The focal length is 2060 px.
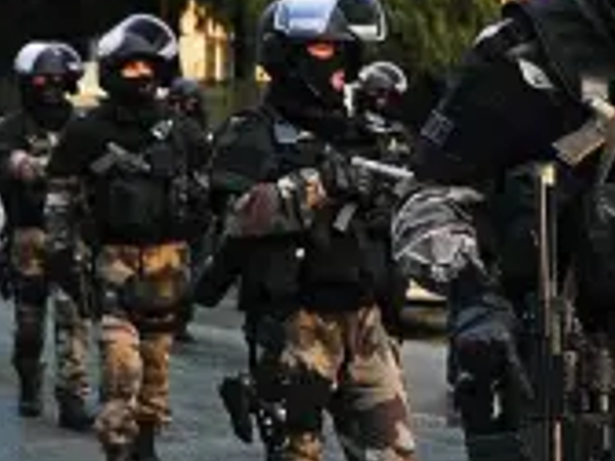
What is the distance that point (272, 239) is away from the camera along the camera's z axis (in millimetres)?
6027

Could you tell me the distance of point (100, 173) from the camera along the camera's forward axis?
8.93 metres

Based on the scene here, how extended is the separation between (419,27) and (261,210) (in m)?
20.3

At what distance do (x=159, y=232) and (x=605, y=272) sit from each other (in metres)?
5.17

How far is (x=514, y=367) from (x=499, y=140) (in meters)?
0.47

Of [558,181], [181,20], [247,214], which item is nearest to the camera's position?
[558,181]

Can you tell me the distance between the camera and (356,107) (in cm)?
640

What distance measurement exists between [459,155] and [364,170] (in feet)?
5.41

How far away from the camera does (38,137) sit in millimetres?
11916

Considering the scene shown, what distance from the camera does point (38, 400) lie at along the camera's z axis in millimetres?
11485

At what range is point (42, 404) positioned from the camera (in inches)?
458

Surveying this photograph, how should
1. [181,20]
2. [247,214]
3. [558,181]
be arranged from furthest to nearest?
[181,20] > [247,214] > [558,181]

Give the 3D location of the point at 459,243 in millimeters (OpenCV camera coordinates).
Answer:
(296, 25, 4014)

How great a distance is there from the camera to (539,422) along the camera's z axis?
155 inches

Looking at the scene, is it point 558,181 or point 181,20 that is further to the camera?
point 181,20

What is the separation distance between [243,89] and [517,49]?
22.9 m

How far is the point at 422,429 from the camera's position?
10892 millimetres

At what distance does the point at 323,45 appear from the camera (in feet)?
19.7

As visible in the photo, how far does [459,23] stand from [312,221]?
831 inches

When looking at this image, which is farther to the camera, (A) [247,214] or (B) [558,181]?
(A) [247,214]

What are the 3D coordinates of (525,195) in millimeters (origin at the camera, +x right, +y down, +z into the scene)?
(427, -68, 4027)

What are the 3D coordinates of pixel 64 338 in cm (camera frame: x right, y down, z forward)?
(-126, 57, 1089)
